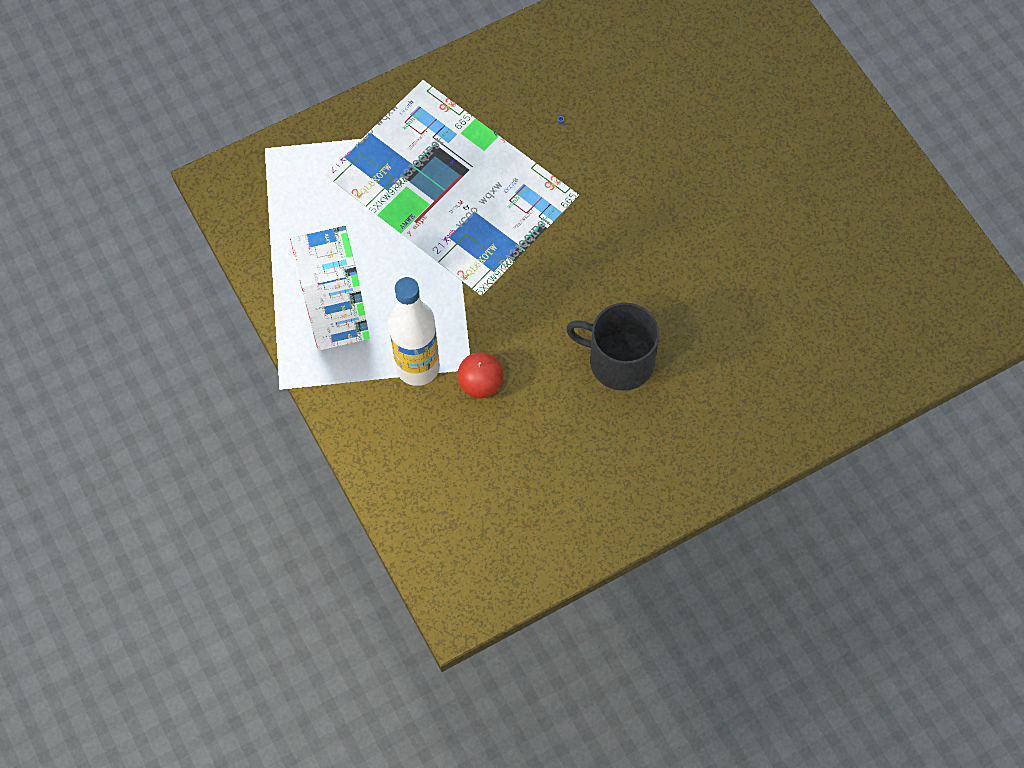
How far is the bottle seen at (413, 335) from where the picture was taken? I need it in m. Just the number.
2.28
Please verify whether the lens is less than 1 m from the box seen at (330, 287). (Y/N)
N.
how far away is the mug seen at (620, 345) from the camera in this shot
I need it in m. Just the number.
2.44
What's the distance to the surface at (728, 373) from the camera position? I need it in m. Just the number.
2.42
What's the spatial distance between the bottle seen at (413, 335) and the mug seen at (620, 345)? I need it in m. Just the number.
0.31
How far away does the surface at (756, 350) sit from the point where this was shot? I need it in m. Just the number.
2.43
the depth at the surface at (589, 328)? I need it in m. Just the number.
2.37
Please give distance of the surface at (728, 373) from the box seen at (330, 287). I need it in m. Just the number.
0.55
